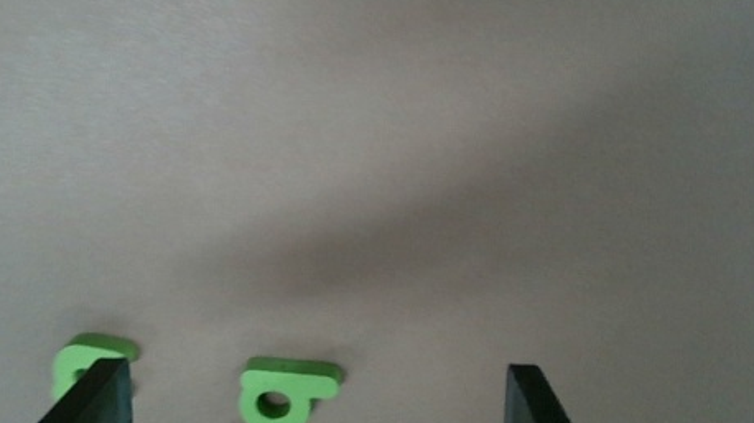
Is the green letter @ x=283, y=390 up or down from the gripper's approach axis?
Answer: down
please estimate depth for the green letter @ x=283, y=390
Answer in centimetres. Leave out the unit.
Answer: 21.3
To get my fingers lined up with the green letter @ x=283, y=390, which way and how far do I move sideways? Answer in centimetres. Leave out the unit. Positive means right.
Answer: -1.5
